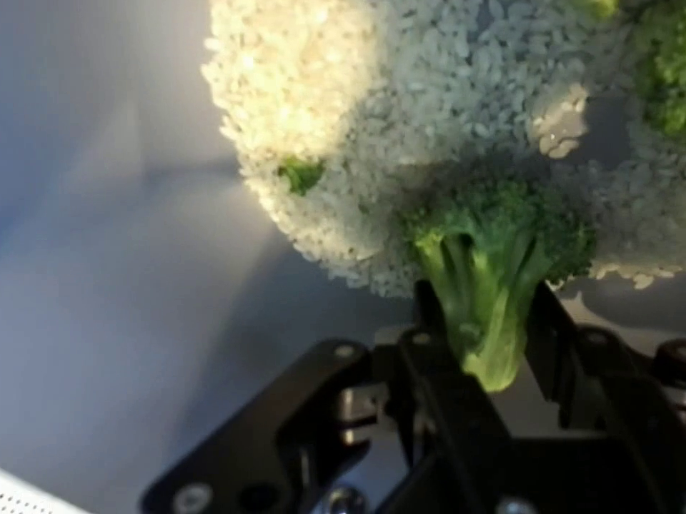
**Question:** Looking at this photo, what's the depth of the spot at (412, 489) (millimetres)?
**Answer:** Its depth is about 83 mm.

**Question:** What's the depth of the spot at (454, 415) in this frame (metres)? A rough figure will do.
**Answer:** About 0.09 m from the camera.

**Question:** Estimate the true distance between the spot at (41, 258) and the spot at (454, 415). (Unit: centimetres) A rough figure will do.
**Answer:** The distance is about 8 cm.

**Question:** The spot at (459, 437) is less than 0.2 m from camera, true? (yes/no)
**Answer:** Yes

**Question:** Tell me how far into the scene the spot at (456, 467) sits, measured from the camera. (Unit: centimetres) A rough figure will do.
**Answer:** It's 8 cm away.

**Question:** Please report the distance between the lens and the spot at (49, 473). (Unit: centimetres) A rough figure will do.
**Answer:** Approximately 10 cm.

